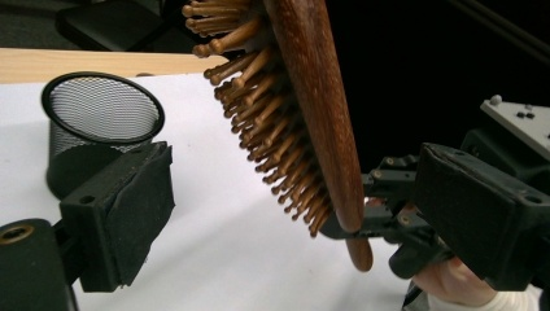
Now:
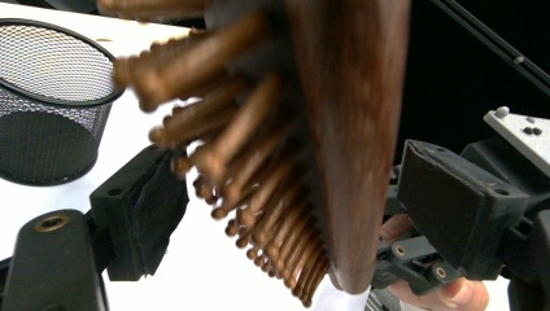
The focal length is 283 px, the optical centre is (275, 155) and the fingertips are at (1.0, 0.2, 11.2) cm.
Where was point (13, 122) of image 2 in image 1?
[68, 158]
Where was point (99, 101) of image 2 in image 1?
[141, 140]
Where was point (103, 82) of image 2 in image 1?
[145, 122]
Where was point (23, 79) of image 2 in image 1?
[81, 121]
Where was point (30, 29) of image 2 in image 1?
[89, 80]
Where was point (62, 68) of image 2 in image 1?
[112, 110]
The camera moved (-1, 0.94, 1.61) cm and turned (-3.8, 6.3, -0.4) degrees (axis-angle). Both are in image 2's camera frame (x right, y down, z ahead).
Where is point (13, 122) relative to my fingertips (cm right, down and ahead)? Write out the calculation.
In image 1: (68, 158)
Lens distortion: small
Corrected for the turn = (68, 158) rotated by (3.8, -6.3, 0.4) degrees = (15, 137)
Parallax in y = 137 − 122 = 15 px
Pixels from centre = 137 − 155 = -18 px
Depth = (focal length × move down − pixels from centre × move ahead) / parallax = (283 × 0.94 − (-18) × 1.61) / 15 = (266.02 − (-28.98)) / 15 = 295 / 15 = 19.7 cm
Right of the camera ≈ -18.4 cm
Down from the camera ≈ -2.3 cm
Offset = (right, down, depth) − fingertips = (-18.4, -2.3, 19.7) − (1.0, 0.2, 11.2) = (-19.4, -2.5, 8.5) cm
Is that point where the fingertips would close? no
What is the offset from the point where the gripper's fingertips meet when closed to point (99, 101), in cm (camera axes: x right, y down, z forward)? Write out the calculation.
In image 1: (141, 140)
Lens distortion: small
Corrected for the turn = (141, 140) rotated by (3.8, -6.3, 0.4) degrees = (100, 118)
Parallax in y = 118 − 101 = 17 px
Pixels from centre = 118 − 155 = -37 px
Depth = (focal length × move down − pixels from centre × move ahead) / parallax = (283 × 0.94 − (-37) × 1.61) / 17 = (266.02 − (-59.57)) / 17 = 325.59 / 17 = 19.2 cm
Right of the camera ≈ -12.1 cm
Down from the camera ≈ -3.7 cm
Offset = (right, down, depth) − fingertips = (-12.1, -3.7, 19.2) − (1.0, 0.2, 11.2) = (-13.1, -3.9, 8.0) cm
Is that point where the fingertips would close? no
